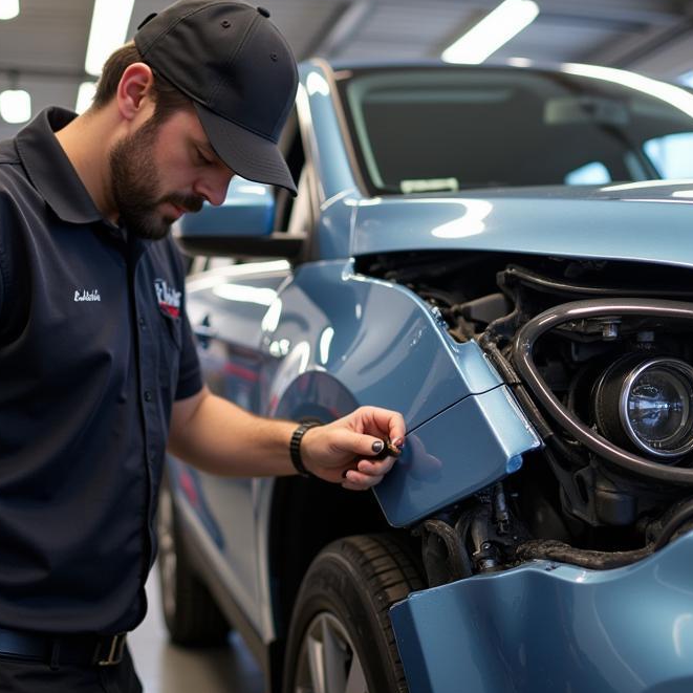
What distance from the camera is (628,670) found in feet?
3.18

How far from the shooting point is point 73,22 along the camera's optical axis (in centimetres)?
1114

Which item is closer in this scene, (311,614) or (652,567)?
(652,567)

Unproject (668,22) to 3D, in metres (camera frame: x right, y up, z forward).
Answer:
(3.20, 3.22, 10.26)

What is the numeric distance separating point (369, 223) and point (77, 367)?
55 centimetres

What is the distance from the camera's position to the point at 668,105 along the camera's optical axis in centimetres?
259

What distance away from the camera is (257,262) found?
2.58 metres

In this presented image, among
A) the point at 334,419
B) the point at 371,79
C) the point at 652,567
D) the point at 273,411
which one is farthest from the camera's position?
the point at 371,79

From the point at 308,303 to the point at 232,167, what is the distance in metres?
0.49

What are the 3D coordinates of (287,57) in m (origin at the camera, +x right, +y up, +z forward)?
(-0.08, 0.41, 1.48)

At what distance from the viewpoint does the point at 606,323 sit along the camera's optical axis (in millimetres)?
1193

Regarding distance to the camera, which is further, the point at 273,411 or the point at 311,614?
the point at 273,411

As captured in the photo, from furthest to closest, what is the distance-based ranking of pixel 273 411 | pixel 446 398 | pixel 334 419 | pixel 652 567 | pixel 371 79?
pixel 371 79 → pixel 273 411 → pixel 334 419 → pixel 446 398 → pixel 652 567

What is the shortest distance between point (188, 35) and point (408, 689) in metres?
0.89

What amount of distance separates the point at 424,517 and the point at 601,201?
456 millimetres

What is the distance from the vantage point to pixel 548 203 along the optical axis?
136 cm

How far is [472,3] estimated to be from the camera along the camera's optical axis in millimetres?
9367

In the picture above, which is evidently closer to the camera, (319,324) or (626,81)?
(319,324)

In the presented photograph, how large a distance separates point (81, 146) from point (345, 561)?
0.69 metres

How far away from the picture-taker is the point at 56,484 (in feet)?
4.43

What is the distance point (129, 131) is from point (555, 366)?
0.65 meters

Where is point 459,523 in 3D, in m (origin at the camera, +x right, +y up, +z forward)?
(0.14, -0.21, 1.22)

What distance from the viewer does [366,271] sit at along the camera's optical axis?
168 centimetres
